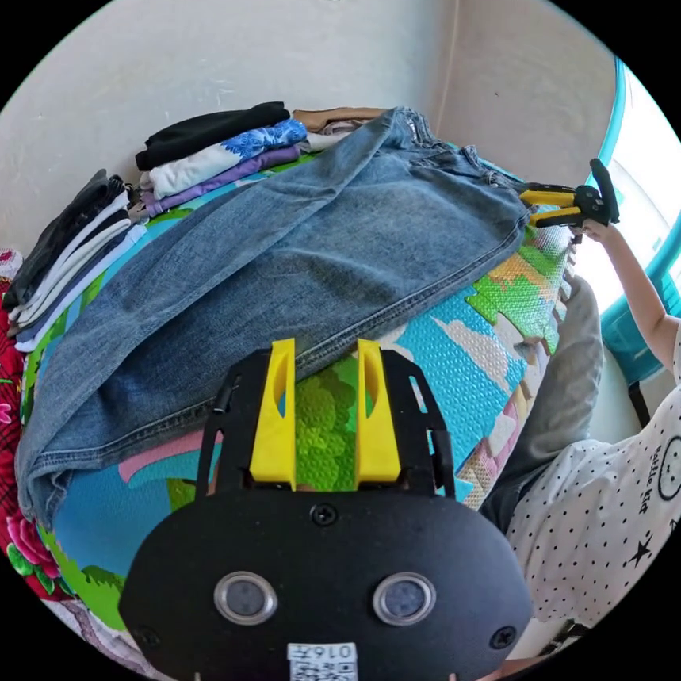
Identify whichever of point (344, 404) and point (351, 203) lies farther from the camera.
point (351, 203)
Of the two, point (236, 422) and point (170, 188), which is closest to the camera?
point (236, 422)
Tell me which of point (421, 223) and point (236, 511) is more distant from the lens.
point (421, 223)
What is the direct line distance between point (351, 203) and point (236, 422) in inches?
12.3
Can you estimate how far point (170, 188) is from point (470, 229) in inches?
21.2
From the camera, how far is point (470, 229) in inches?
10.9
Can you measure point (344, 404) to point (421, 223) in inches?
10.0
